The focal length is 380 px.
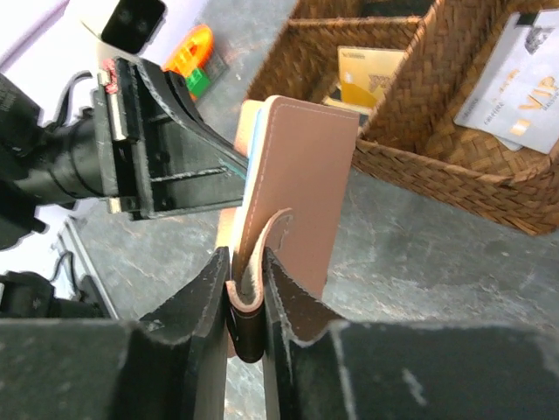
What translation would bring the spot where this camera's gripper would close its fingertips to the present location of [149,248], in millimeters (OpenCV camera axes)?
(-172, 38, 377)

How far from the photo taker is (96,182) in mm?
248

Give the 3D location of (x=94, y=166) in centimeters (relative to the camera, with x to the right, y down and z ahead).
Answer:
(-12.2, -2.9, 23.9)

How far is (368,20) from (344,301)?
8.77 inches

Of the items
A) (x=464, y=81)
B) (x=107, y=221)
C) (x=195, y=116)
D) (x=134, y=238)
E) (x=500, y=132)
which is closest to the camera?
(x=195, y=116)

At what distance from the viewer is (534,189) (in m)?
0.201

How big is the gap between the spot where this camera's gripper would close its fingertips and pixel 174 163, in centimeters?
11.6

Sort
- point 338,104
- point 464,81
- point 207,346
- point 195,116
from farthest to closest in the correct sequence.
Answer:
point 338,104
point 464,81
point 195,116
point 207,346

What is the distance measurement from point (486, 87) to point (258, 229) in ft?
0.826

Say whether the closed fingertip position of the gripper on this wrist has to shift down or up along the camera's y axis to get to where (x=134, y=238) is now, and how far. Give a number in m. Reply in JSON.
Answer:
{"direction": "down", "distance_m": 0.027}

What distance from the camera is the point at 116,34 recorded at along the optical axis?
0.239 meters

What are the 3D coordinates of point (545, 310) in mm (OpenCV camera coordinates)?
(157, 59, 235)

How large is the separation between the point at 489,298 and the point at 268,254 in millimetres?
191

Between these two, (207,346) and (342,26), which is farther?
(342,26)

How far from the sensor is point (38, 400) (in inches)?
1.13

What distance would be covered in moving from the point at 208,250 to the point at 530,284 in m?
0.312

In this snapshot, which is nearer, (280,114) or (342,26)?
(280,114)

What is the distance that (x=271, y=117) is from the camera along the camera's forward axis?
5.04 inches

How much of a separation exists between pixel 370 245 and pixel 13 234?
0.285 m

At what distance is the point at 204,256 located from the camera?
0.446m

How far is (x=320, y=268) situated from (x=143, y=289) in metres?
0.402

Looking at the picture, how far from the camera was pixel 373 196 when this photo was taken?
1.095 ft

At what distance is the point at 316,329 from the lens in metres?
0.073

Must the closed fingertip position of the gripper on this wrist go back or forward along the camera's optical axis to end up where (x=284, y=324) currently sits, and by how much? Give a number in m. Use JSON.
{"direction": "back", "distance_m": 0.074}

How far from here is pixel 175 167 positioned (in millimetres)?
239

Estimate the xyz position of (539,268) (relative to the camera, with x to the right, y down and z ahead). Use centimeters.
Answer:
(15.9, 3.6, 24.4)

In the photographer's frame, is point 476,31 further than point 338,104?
No
